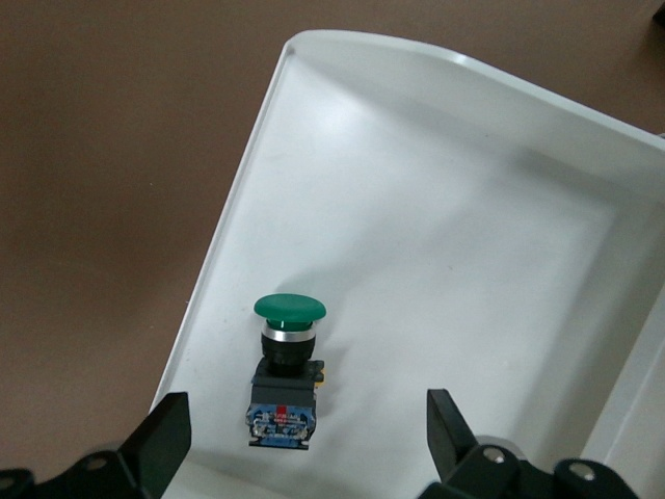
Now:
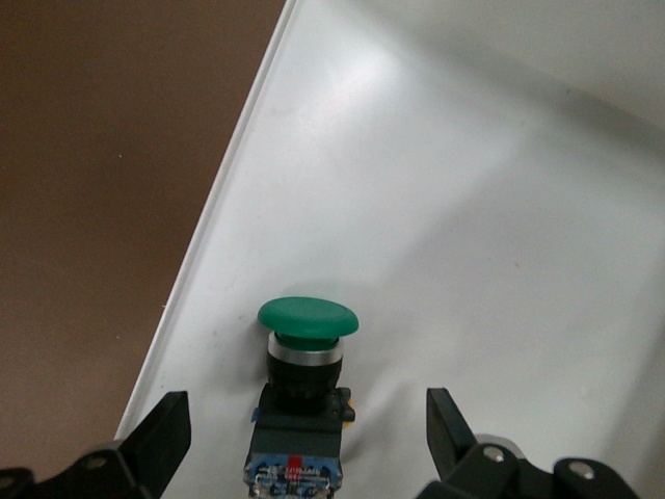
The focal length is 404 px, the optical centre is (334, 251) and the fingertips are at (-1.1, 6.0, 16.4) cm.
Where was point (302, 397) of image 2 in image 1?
[286, 364]
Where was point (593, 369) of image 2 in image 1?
[513, 347]
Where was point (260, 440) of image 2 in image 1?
[257, 395]
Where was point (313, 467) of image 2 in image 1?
[294, 413]
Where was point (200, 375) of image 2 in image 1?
[215, 352]
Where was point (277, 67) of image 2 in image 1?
[268, 124]
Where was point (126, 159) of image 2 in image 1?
[155, 186]
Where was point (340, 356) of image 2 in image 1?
[313, 334]
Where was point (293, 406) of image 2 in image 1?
[280, 371]
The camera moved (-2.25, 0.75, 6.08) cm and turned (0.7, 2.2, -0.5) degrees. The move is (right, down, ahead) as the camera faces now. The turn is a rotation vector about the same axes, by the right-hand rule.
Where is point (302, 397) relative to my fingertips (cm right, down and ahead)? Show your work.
Match in image 1: (286, 364)
Lens distortion: small
Without the rotation = (286, 364) rotated by (-0.7, -2.2, 0.5) degrees = (269, 369)
Shift in x = 269 − 302 = -33 px
Pixels from centre = 269 − 334 = -65 px
Depth = (focal length × move right − pixels from centre × move ahead) ÷ shift = (404 × (-2.25) − (-65) × 6.08) ÷ (-33) = (-909 − (-395.2)) ÷ (-33) = -513.8 ÷ (-33) = 15.6 cm
Right of the camera = (x − centre x) × depth ÷ focal length = (302 − 334) × 15.6 ÷ 404 = -1.2 cm
Down from the camera = (y − centre y) × depth ÷ focal length = (397 − 251) × 15.6 ÷ 404 = 5.6 cm
Offset = (right, down, depth) − fingertips = (-1.2, 5.6, 15.6) − (-1.1, 6.0, 16.4) = (-0.1, -0.4, -0.8) cm
Between the fingers? yes
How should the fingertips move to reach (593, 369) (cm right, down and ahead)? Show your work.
Match in image 1: (513, 347)
Lens distortion: small
Without the rotation = (513, 347) rotated by (-0.7, -2.2, 0.5) degrees = (494, 352)
Shift in x = 494 − 593 = -99 px
Pixels from centre = 494 − 334 = 160 px
Depth = (focal length × move right − pixels from centre × move ahead) ÷ shift = (404 × (-2.25) − 160 × 6.08) ÷ (-99) = (-909 − 972.8) ÷ (-99) = -1881.8 ÷ (-99) = 19.0 cm
Right of the camera ≈ 12.4 cm
Down from the camera ≈ 5.6 cm
Offset = (right, down, depth) − fingertips = (12.4, 5.6, 19.0) − (-1.1, 6.0, 16.4) = (13.5, -0.4, 2.6) cm
Between the fingers? no
